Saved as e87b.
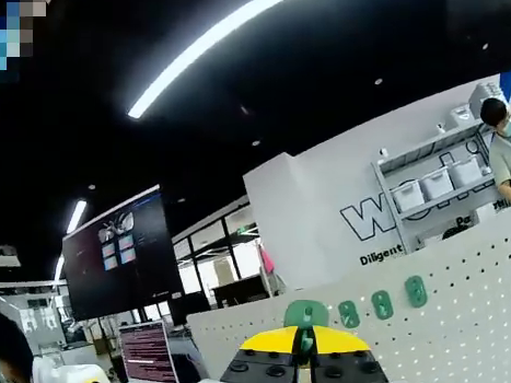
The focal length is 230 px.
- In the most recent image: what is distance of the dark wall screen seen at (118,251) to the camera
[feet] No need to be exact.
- 2 ft
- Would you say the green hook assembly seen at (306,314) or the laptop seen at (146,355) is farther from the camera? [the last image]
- The laptop
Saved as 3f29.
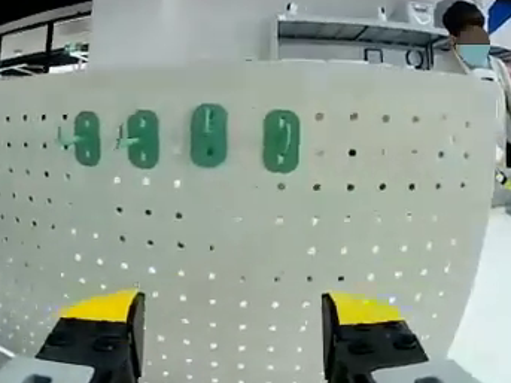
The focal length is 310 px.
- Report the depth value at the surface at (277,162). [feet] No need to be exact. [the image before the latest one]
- 10 ft
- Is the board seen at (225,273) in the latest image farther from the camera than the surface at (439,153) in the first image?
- Nope
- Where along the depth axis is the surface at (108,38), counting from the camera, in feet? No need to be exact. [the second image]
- 8 ft
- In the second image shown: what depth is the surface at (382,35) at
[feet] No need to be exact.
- 7 ft
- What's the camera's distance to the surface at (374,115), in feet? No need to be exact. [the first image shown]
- 9 ft
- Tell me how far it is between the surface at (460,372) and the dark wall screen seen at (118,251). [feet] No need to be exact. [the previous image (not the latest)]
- 3 ft
